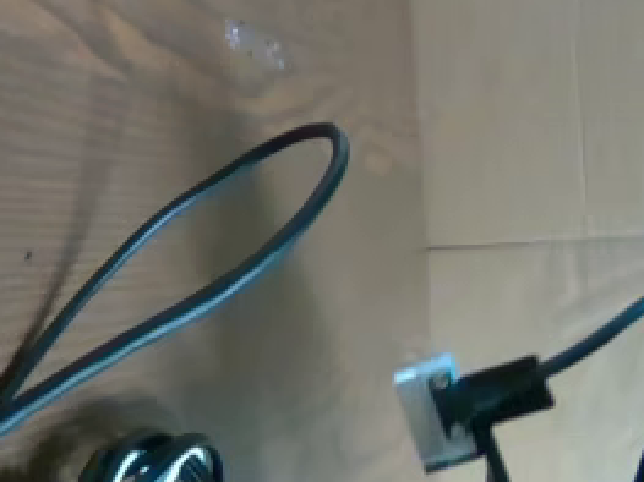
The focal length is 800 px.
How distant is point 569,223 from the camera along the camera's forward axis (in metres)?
0.861

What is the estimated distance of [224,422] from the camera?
355 mm

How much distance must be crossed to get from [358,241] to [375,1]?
0.817 ft

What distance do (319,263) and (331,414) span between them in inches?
3.88

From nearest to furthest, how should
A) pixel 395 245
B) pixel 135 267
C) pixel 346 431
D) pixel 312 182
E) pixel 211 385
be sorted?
pixel 135 267 → pixel 211 385 → pixel 312 182 → pixel 346 431 → pixel 395 245

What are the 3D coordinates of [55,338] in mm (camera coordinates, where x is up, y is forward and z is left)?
(-30, 237, 82)

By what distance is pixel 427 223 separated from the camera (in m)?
0.902

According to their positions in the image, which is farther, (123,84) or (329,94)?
(329,94)

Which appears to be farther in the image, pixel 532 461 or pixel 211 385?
pixel 532 461

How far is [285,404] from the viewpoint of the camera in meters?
0.435

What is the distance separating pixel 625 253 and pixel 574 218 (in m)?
0.061

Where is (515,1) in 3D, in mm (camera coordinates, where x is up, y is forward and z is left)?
(254, 873, -202)

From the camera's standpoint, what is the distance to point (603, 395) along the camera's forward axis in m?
0.853

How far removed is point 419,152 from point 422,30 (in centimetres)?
13.5

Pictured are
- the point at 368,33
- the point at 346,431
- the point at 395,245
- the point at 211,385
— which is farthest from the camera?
the point at 395,245

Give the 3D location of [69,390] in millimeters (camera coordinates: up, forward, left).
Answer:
(-48, 246, 81)

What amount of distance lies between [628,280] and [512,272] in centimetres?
11.3

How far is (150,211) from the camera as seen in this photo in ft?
0.997

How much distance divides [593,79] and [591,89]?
1.0cm

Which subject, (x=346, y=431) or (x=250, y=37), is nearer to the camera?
(x=250, y=37)

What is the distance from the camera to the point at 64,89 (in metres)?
0.255

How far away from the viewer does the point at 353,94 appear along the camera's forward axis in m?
0.631

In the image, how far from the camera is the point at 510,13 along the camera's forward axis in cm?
87.4
